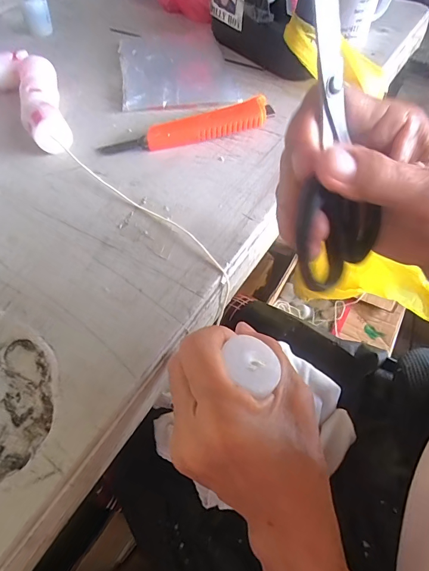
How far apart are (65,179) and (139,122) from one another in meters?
0.111

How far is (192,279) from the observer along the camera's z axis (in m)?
0.280

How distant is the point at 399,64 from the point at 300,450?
0.608m

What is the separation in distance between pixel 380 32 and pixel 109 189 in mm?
491

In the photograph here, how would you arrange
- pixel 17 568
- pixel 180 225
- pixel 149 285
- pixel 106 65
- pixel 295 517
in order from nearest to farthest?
1. pixel 295 517
2. pixel 17 568
3. pixel 149 285
4. pixel 180 225
5. pixel 106 65

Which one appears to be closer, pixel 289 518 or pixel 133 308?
pixel 289 518

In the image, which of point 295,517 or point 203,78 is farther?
point 203,78

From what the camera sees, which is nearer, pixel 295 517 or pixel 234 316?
pixel 295 517

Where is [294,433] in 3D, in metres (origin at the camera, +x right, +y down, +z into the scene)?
(0.040, 0.074, 0.180)

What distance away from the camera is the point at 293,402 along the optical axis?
18.9 centimetres

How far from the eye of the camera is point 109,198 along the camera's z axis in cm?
32.6

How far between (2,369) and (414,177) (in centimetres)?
26.5

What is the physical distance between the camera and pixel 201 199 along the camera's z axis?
1.073 feet

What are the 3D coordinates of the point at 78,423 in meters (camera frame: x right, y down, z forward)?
(-0.082, 0.084, 0.220)

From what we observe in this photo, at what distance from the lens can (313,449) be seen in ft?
0.594

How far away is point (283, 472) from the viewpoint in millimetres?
172

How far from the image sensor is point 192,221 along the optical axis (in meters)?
0.313

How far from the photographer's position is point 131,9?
65.1cm

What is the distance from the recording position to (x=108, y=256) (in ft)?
0.946

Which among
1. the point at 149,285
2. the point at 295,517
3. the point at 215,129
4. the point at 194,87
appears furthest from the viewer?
the point at 194,87

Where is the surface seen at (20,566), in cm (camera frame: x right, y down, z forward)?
(-10.5, 15.3, 19.7)

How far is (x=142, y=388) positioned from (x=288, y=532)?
4.64 inches

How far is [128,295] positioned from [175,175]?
0.137m
